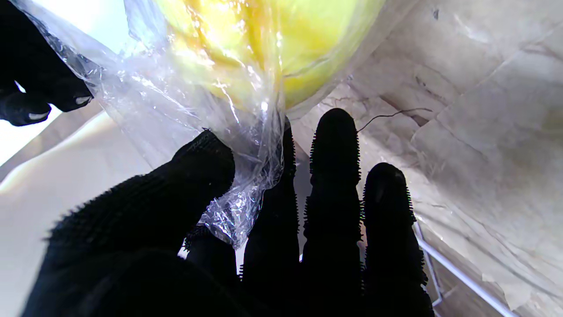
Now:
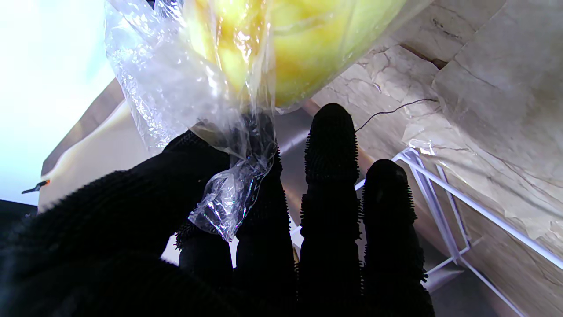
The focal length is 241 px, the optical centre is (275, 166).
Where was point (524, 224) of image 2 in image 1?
[503, 290]
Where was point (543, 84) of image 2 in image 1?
[532, 157]
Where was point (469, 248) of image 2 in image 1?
[441, 300]
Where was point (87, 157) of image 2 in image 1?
[42, 174]
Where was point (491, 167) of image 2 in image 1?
[469, 229]
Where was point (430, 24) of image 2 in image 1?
[412, 81]
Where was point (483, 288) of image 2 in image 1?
out of view
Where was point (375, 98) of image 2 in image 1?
hidden
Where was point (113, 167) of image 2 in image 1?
[70, 187]
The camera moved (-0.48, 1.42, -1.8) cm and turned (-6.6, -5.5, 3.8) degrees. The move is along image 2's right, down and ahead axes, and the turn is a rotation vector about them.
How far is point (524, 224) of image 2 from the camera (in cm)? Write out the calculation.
In image 1: (503, 290)
Lens distortion: too large to triangulate
Depth by eye ≈ 17.7 cm
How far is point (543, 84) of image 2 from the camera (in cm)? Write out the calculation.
In image 1: (532, 157)
Lens distortion: too large to triangulate
Depth by eye ≈ 10.0 cm
